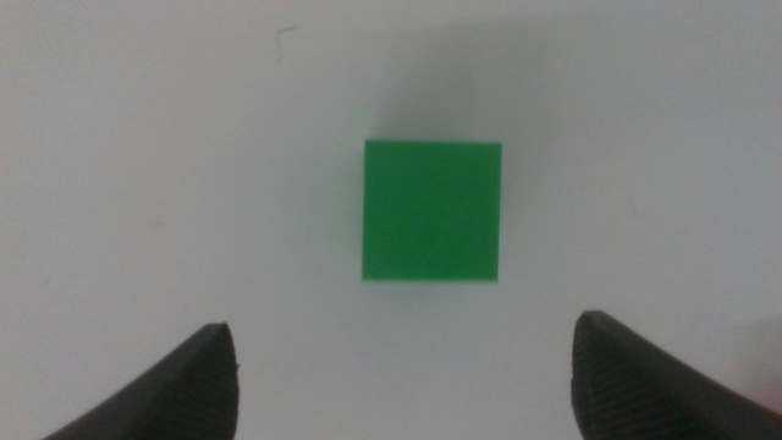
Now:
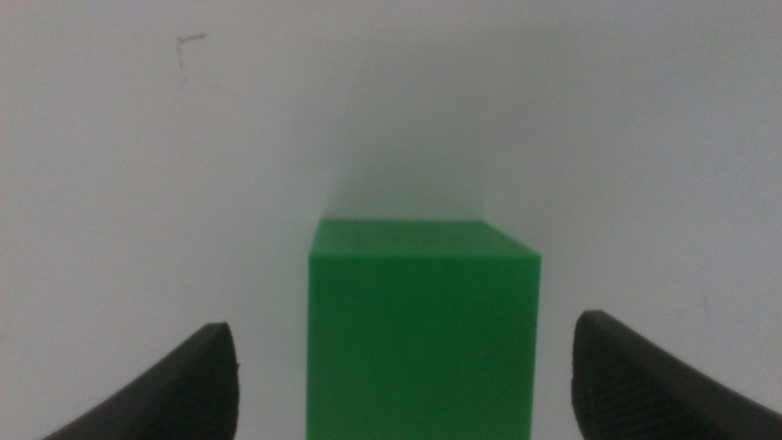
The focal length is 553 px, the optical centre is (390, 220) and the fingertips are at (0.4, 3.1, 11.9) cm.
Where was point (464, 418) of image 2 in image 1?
[451, 256]
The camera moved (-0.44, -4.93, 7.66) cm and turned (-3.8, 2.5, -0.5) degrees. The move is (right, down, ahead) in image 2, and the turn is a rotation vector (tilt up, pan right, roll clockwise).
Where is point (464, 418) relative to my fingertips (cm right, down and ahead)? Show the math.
In image 1: (451, 256)
Lens distortion: small
With the camera's turn undone = (451, 256) rotated by (3.8, -2.5, 0.5) degrees = (426, 220)
Shift in y = 220 - 418 = -198 px
Pixels from centre = 220 - 220 = 0 px
Depth = (focal length × move down - pixels from centre × move ahead) / shift = (553 × (-4.93) - 0 × 7.66) / (-198) = (-2726.29 - 0) / (-198) = -2726.29 / (-198) = 13.8 cm
Right of the camera = (x - centre x) × depth / focal length = (464 - 390) × 13.8 / 553 = 1.8 cm
Down from the camera = (y - centre y) × depth / focal length = (418 - 220) × 13.8 / 553 = 4.9 cm
Offset = (right, down, depth) - fingertips = (1.8, 4.9, 13.8) - (0.4, 3.1, 11.9) = (1.4, 1.8, 1.9) cm
If I closed now, would that point be between the fingertips? no
